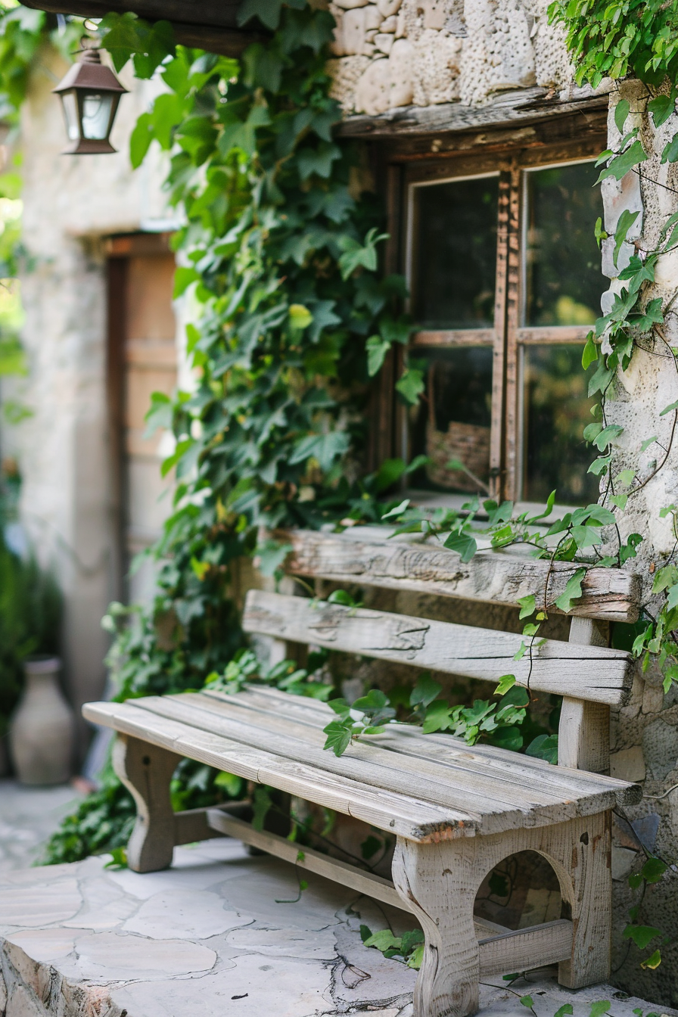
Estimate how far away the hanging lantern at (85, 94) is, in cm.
305.5
